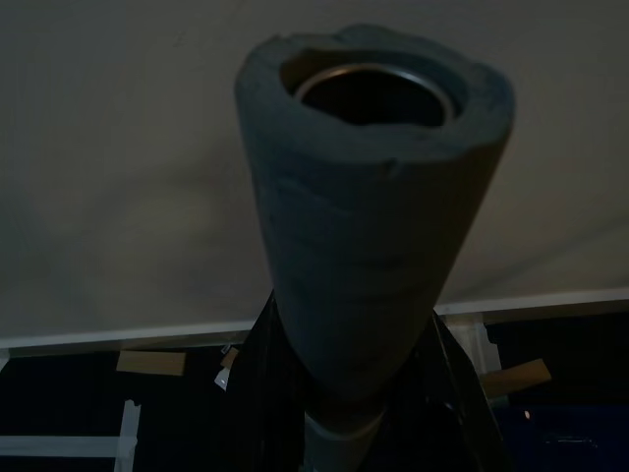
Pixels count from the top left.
The camera is separated from the point at (341, 389) by 7.0 cm.
The point at (401, 82) and the point at (411, 72) are 0.2 cm apart.
Measured from the camera, the point at (179, 208) is 29.2 cm away.
distance from the point at (410, 346) to the point at (341, 389) is roughly 1.4 cm
